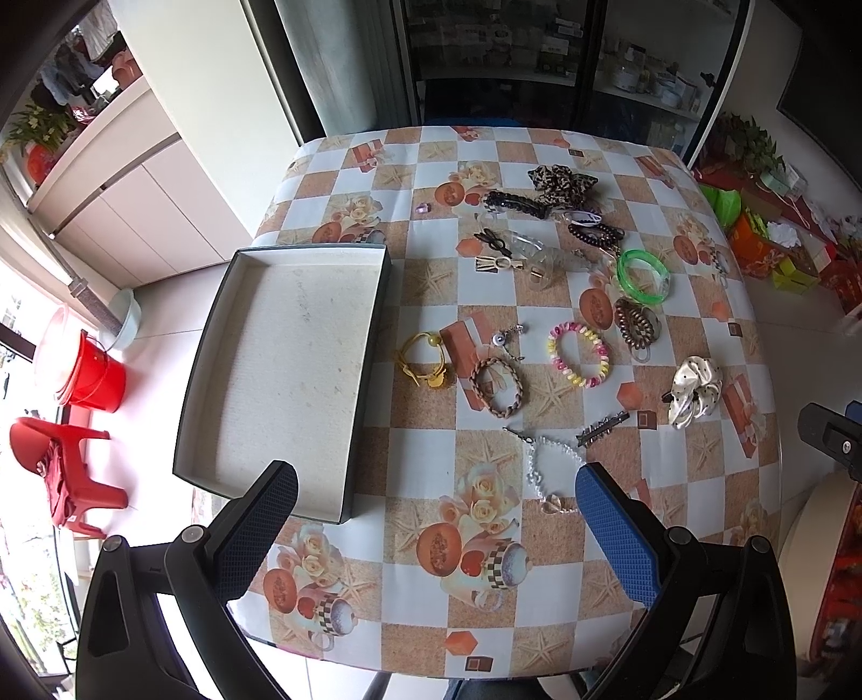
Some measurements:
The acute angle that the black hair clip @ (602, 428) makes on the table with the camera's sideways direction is 23°.
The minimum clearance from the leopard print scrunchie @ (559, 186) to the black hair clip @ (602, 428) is 0.247 meters.
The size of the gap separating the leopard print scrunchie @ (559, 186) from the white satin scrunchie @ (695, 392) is 0.225 meters.
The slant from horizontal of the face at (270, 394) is 3°.
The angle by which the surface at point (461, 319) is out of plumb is 90°.
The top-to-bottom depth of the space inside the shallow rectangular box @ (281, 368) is 0.028 meters.
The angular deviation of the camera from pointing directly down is 23°.
